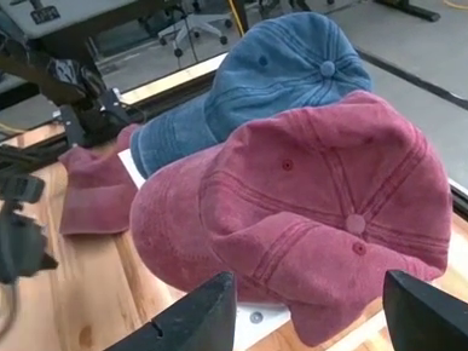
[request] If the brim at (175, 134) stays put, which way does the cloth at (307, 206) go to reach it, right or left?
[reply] Left
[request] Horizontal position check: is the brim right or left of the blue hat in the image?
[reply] Left
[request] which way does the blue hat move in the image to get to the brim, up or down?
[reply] Down
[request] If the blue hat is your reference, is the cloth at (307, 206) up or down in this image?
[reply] Down
